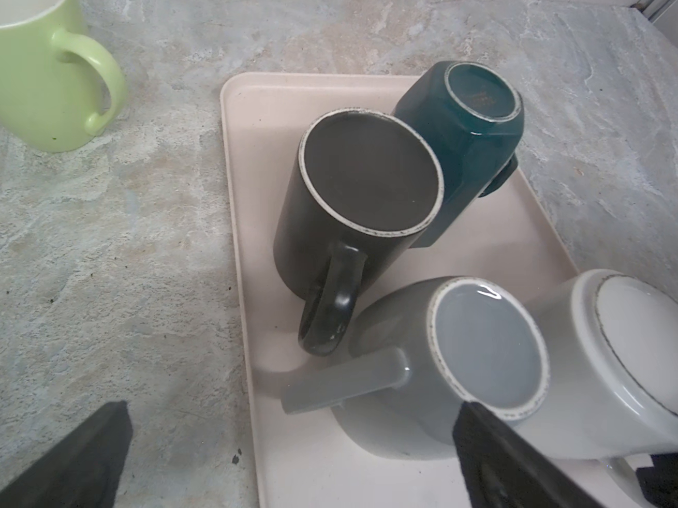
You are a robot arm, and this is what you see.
Does a push to the left in the image carry the grey mug near (489, 347) toward or away from the white mug near (650, 363)? Answer: Away from.
To guard the white mug near (650, 363) against a sideways collision with the grey mug near (489, 347), on which side of the white mug near (650, 363) should a bumper go, left or right? Answer: Left.
